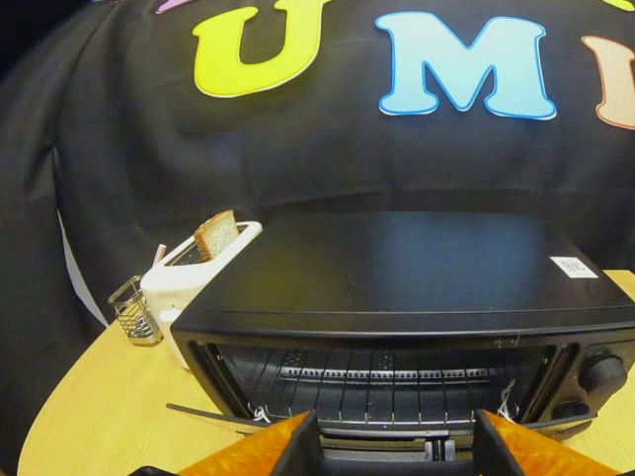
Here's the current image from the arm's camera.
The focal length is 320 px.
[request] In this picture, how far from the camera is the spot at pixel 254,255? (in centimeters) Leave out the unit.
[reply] 28.3
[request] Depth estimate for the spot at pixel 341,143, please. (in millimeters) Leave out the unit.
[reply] 567
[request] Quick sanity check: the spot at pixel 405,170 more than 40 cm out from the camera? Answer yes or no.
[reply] Yes
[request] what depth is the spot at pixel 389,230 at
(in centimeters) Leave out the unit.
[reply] 29.9
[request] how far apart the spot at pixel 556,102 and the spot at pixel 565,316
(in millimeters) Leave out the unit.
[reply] 580
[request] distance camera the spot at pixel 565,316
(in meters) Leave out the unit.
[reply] 0.134
